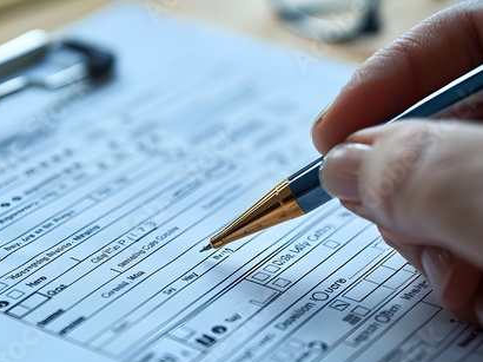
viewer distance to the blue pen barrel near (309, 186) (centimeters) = 32.6
